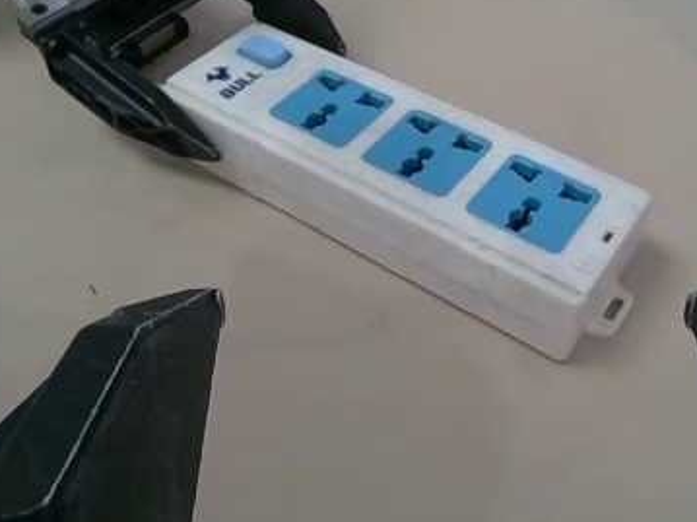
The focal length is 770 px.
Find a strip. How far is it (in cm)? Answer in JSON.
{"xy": [428, 189], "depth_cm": 25.0}
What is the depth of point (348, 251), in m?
0.279
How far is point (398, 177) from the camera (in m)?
0.253
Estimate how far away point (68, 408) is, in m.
0.066
